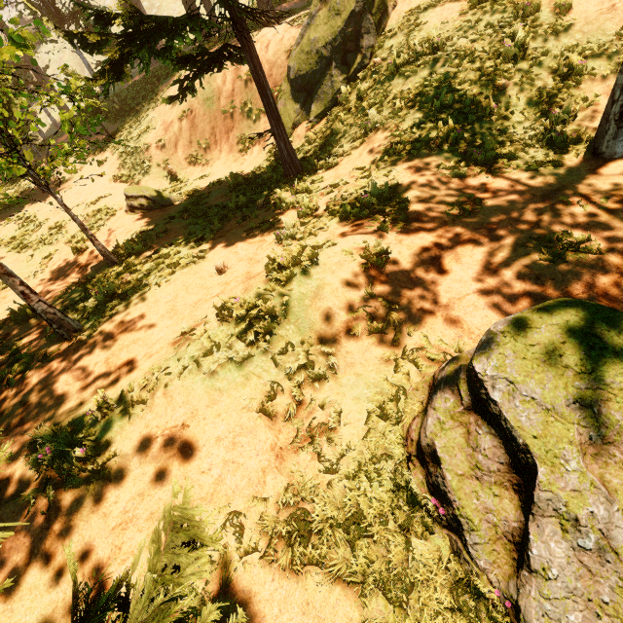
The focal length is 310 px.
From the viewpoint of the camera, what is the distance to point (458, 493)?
2.82 meters

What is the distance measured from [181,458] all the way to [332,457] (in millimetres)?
1990

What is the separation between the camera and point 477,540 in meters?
2.66

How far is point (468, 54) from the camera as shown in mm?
9148

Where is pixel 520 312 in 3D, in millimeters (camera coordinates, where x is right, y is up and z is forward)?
(2038, -14, 3041)

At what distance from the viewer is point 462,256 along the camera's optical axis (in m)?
5.44

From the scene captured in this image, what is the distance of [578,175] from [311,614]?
856cm

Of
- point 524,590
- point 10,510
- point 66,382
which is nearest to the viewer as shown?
point 524,590

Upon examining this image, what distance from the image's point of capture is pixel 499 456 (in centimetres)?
274

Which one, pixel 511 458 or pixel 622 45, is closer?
pixel 511 458

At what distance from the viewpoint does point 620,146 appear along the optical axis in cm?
631

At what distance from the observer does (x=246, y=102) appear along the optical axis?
49.7 ft

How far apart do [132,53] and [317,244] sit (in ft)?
19.9

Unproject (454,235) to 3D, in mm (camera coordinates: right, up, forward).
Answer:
(2702, 1448, 5902)

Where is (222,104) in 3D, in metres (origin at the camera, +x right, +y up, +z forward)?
(-4.42, 10.27, 15.47)

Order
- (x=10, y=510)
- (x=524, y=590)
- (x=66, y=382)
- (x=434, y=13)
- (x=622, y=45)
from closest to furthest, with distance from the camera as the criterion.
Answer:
(x=524, y=590)
(x=10, y=510)
(x=66, y=382)
(x=622, y=45)
(x=434, y=13)

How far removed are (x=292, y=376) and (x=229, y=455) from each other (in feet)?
4.34

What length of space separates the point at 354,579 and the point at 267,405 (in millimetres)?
2082

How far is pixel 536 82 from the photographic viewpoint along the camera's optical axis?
27.7 feet

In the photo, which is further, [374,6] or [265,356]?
[374,6]

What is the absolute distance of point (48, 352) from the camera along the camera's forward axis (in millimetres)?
6867

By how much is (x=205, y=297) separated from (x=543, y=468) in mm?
6109

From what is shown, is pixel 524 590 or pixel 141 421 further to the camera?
pixel 141 421
